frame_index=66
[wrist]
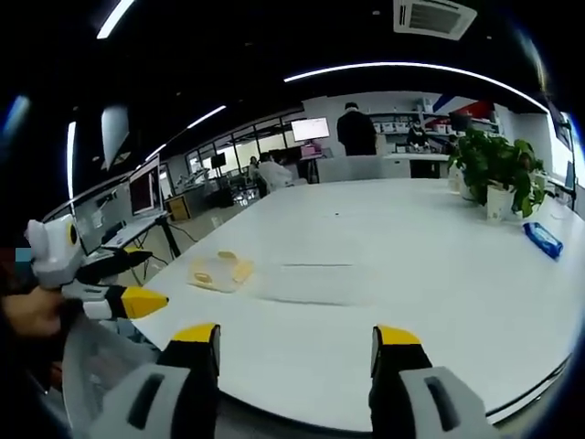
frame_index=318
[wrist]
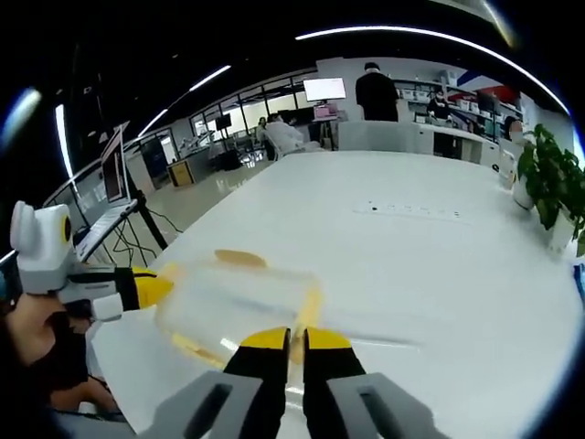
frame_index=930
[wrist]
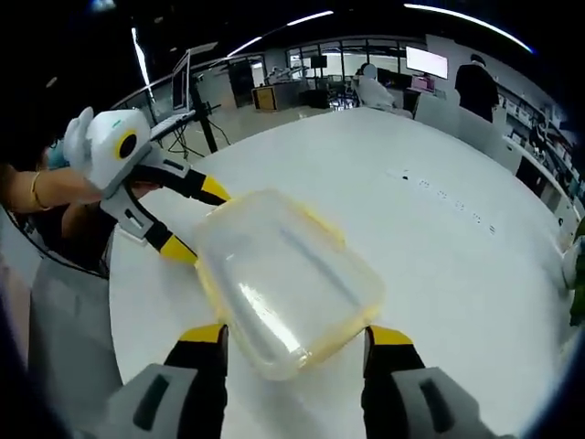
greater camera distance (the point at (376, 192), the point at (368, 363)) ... the point at (376, 192)
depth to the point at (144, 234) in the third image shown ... 14.1 centimeters
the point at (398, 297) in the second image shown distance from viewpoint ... 22.1 centimeters
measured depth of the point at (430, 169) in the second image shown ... 56.6 centimeters
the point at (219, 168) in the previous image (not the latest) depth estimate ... 437.7 centimeters
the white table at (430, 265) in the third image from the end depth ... 30.5 centimeters
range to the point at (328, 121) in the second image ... 239.9 centimeters
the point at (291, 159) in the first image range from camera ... 481.2 centimeters
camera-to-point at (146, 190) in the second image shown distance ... 434.0 centimeters
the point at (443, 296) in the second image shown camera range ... 19.6 centimeters
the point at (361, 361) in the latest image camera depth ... 14.3 centimeters
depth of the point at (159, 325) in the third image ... 18.1 centimeters
